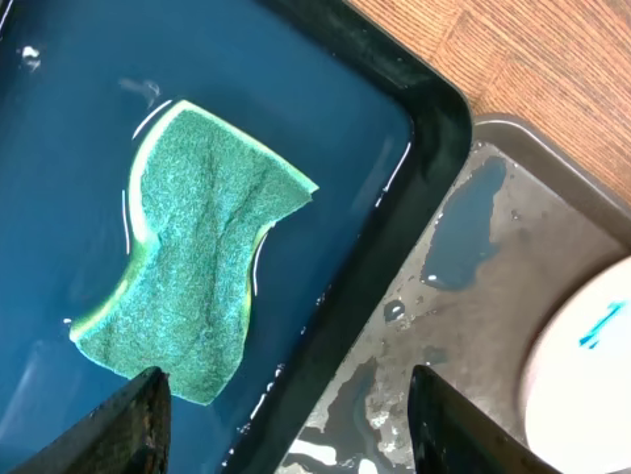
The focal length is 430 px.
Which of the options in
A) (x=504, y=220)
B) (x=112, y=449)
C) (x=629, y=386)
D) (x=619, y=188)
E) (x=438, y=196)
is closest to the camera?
(x=112, y=449)

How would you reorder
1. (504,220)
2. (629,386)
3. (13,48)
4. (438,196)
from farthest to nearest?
1. (629,386)
2. (504,220)
3. (438,196)
4. (13,48)

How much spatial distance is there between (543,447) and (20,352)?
1.113 ft

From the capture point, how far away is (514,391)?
30.0 centimetres

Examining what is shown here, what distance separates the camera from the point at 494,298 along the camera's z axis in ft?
0.881

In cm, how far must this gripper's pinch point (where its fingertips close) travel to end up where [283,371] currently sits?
14.2

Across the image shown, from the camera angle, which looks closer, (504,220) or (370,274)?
(370,274)

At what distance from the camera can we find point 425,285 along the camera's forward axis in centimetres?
24.8

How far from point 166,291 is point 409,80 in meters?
0.135

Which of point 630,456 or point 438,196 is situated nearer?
point 438,196

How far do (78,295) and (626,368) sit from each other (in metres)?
0.362

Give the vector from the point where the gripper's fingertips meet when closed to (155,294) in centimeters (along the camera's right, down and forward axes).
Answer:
(-5.8, -1.1, 7.5)

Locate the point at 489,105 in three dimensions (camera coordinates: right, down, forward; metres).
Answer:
(0.091, -0.069, 0.230)

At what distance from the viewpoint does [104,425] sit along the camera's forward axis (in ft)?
0.213

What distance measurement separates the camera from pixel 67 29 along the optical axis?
0.156 metres

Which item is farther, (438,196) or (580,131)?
(580,131)

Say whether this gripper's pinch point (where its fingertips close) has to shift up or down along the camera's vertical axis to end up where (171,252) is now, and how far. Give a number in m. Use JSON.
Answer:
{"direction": "up", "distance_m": 0.028}

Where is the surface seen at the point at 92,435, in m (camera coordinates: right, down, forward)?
(-0.034, 0.030, 0.062)

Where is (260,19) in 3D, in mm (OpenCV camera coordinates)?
(-23, -91, 176)

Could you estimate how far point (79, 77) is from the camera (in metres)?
0.161

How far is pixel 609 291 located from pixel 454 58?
18.9cm

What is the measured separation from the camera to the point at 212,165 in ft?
0.524

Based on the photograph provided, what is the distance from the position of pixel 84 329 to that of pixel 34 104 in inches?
3.62

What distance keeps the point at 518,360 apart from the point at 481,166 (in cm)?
14.0

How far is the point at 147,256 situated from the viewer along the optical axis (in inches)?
6.48

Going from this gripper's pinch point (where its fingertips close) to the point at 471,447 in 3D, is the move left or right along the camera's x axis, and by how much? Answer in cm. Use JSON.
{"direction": "right", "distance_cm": 3.0}

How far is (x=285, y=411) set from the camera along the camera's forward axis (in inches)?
9.00
